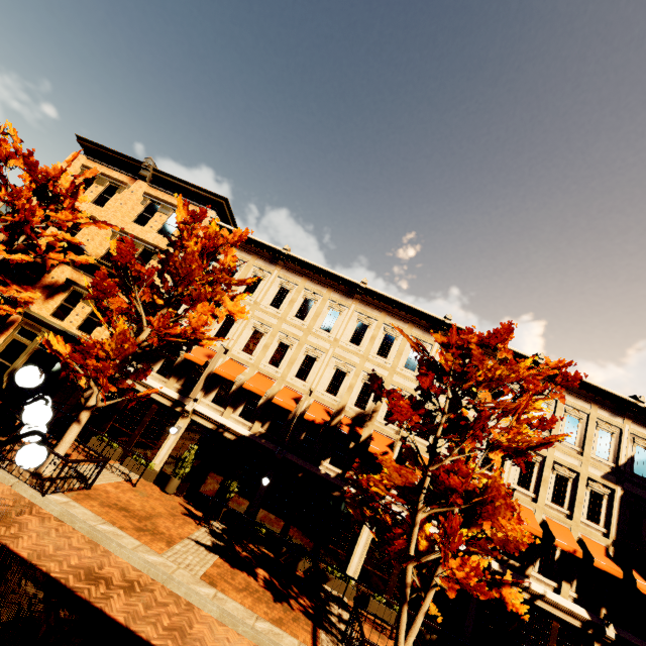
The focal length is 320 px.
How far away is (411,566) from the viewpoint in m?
9.10

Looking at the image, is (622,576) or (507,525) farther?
(622,576)

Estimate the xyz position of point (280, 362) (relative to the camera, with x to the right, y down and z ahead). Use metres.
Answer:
(-2.29, 2.13, 17.25)

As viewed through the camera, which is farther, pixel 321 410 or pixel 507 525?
pixel 321 410

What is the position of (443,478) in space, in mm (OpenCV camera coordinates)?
(3075, 3976, 8234)

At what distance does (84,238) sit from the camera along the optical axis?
19.1m

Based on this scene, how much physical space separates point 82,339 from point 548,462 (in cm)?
2024

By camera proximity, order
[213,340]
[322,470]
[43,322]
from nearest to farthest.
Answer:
[213,340], [322,470], [43,322]

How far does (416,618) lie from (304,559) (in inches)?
230

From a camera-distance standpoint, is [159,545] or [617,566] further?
[617,566]

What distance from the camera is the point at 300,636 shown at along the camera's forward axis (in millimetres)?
8742

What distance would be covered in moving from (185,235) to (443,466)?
448 inches

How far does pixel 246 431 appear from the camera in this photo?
15.7 m

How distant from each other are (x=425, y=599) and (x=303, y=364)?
10.6 meters

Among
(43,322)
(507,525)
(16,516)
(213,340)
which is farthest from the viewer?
(43,322)

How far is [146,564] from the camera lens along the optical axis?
27.2 feet

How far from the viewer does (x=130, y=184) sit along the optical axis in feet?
68.7

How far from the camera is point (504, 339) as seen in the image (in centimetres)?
1077

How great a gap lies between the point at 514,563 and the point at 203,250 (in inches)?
718

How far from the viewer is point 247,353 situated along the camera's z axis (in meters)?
17.4

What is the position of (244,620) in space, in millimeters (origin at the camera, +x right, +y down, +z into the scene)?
(-1972, 7492, 8141)

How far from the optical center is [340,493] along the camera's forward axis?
14.8 meters

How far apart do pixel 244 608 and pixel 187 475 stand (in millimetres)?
7647
